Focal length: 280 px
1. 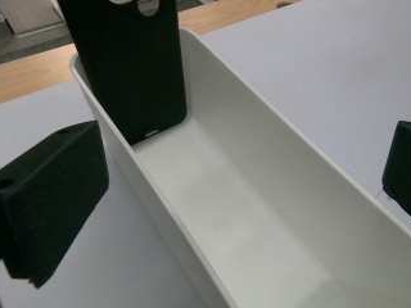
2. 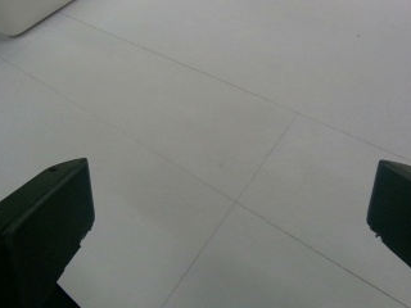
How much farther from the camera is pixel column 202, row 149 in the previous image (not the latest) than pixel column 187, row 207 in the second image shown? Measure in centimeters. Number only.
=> 7.6
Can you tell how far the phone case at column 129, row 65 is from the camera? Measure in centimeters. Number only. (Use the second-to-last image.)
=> 22.1
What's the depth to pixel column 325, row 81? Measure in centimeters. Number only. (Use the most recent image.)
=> 24.2
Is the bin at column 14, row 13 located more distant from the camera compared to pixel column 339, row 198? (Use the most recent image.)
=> Yes
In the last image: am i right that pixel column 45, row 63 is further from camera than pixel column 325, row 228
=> Yes
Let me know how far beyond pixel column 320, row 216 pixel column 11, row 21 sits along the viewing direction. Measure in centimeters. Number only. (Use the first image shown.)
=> 131.3
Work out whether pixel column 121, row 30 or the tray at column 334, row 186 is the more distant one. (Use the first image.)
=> pixel column 121, row 30
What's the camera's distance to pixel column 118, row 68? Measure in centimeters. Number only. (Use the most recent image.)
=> 28.2
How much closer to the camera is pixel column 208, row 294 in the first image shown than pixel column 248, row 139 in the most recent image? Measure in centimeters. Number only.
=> 6.6
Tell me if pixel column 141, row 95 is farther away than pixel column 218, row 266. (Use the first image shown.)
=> Yes
